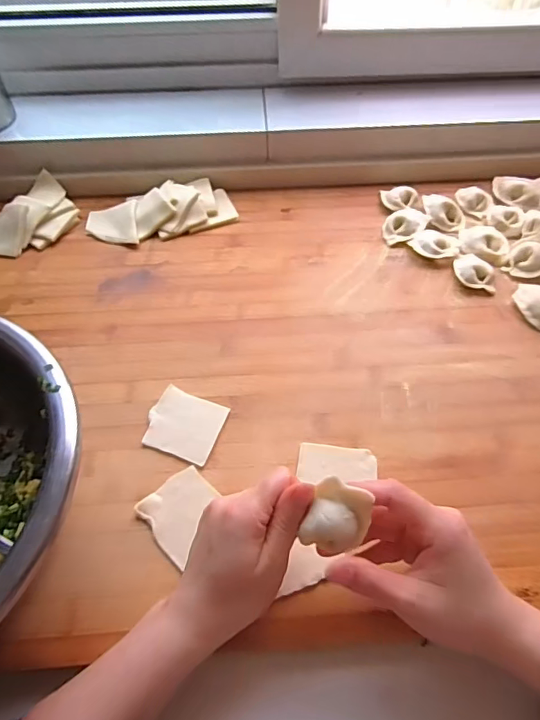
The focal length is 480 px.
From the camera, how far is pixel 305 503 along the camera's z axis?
28.5 cm

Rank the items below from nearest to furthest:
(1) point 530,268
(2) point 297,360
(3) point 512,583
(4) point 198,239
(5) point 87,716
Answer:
1. (5) point 87,716
2. (3) point 512,583
3. (2) point 297,360
4. (1) point 530,268
5. (4) point 198,239

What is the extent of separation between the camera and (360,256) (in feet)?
1.695

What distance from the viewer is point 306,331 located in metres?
0.452

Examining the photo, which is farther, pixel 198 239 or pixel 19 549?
pixel 198 239

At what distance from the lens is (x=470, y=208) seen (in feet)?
1.827

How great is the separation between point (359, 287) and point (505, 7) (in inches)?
22.42

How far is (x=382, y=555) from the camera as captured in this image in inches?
12.07

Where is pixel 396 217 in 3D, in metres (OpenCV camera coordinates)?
(0.140, -0.157, 0.534)

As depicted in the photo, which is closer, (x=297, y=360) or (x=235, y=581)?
(x=235, y=581)

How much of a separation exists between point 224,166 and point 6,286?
280 millimetres

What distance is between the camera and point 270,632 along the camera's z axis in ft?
1.007

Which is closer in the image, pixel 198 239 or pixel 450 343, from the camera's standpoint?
pixel 450 343

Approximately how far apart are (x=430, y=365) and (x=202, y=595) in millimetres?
270

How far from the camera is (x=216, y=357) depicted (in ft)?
1.452

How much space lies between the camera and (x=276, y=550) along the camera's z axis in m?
0.280

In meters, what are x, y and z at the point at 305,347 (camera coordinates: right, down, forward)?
(0.033, -0.011, 0.440)

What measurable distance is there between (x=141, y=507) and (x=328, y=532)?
0.151m

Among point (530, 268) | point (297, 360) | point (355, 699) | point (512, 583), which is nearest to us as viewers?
point (355, 699)

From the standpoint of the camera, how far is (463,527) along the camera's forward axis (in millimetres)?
270

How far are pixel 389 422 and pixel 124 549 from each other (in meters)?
0.225

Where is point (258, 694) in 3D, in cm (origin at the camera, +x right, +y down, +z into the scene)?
(-0.7, 20.7, 29.3)

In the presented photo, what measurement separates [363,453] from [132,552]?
0.609 feet
